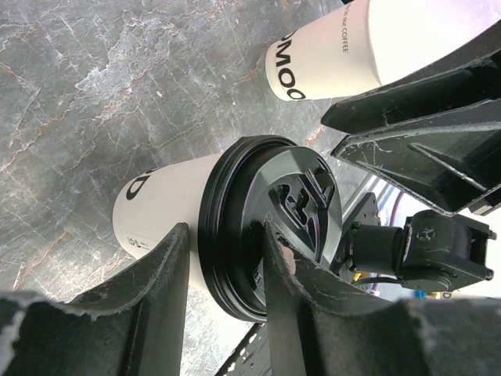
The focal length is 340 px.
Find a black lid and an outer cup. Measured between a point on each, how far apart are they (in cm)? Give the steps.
Black lid: pixel (272, 182), depth: about 14.2 cm
Outer cup: pixel (320, 60), depth: about 29.1 cm
Difference across the image: about 12.4 cm
Depth difference = 29.1 - 14.2 = 14.9 cm
Distance = sqrt(difference across the image^2 + depth difference^2) = sqrt(12.4^2 + 14.9^2) = 19.4 cm
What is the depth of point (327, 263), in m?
0.17
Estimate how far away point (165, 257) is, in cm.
10.2
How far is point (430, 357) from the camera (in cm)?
3.0
